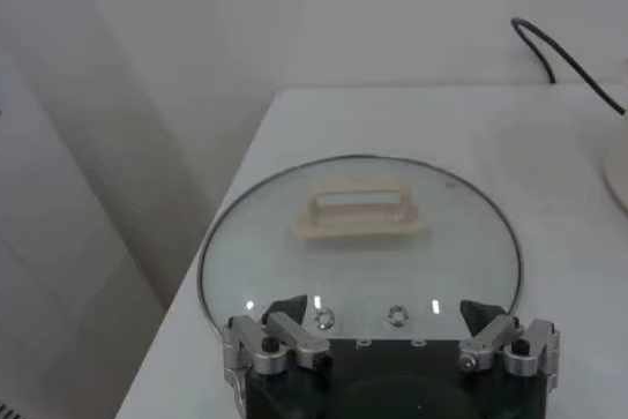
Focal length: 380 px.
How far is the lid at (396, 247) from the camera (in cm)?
34.1
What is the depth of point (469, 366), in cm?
14.6
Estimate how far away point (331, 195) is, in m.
0.318
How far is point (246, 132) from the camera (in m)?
0.678
